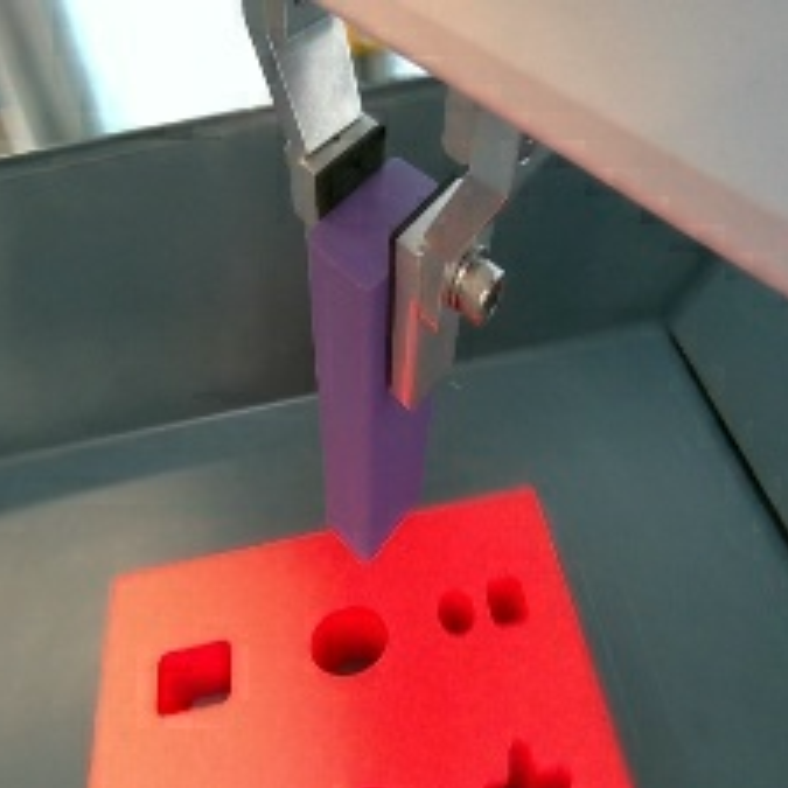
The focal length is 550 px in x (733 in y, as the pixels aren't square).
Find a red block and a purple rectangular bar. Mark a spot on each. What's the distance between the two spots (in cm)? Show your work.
Red block: pixel (264, 705), depth ~ 25.0 cm
Purple rectangular bar: pixel (376, 450), depth ~ 16.1 cm
Offset across the image ~ 10.0 cm
Depth offset = 25.0 - 16.1 = 8.9 cm
Total distance = sqrt(offset across the image**2 + depth offset**2) = sqrt(10.0**2 + 8.9**2) = 13.4 cm
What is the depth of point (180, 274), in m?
0.35
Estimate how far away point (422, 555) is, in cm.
28.1
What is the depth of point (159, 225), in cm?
34.0
